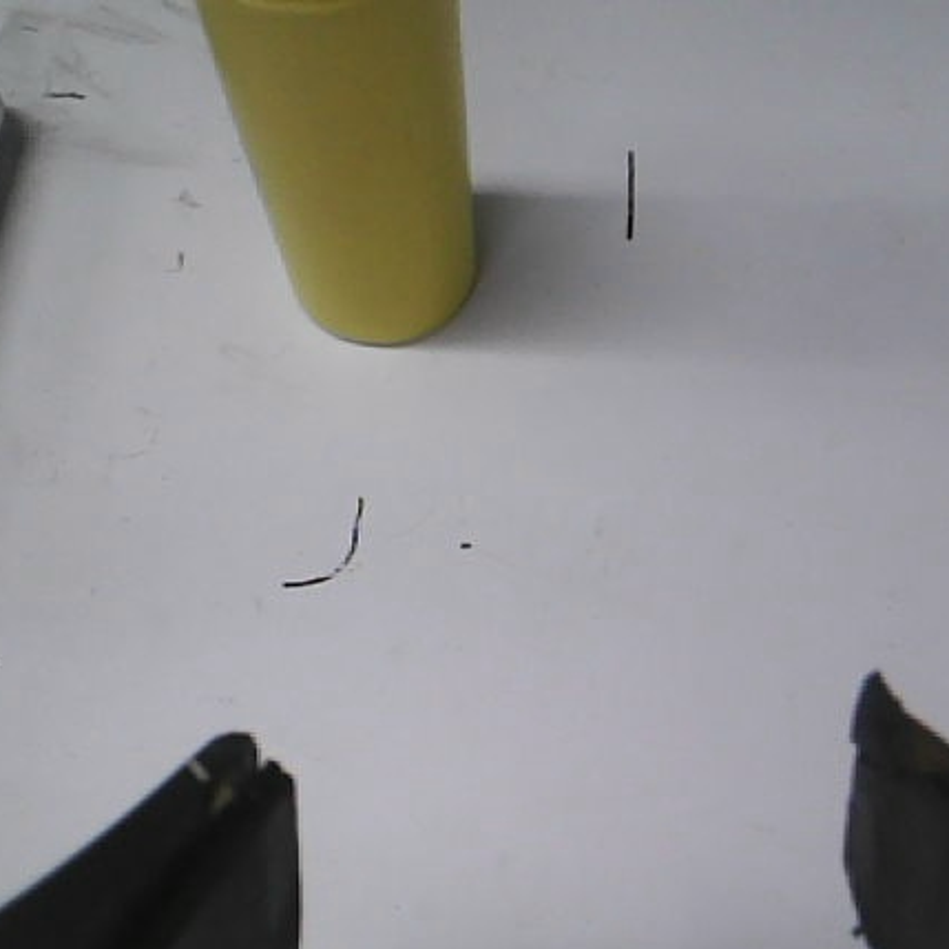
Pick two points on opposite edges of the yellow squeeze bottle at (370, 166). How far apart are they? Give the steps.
Actual size ≈ 5.7 cm
Endpoints: (258, 175), (468, 160)
Apparent size = √((468 − 258)² + (175 − 160)²) = 211 px
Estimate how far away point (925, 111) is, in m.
0.412
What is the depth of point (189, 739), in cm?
31.4
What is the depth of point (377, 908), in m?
0.298
